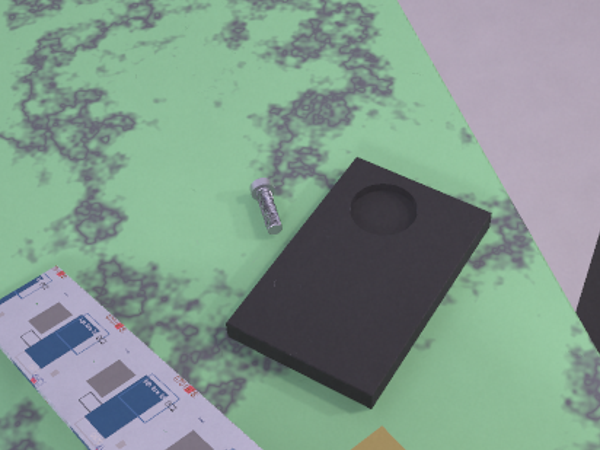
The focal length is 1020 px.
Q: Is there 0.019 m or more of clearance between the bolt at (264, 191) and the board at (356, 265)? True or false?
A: false
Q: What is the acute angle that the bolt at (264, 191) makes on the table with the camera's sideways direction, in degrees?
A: 76 deg
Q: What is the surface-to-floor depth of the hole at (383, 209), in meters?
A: 0.005 m
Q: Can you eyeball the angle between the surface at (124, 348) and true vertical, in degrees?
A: 70 deg
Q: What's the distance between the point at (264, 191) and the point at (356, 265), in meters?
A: 0.068 m
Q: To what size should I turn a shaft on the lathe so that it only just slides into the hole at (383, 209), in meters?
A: 0.034 m
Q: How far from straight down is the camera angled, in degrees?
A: 40 deg
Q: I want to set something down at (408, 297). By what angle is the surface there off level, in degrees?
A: 0 deg
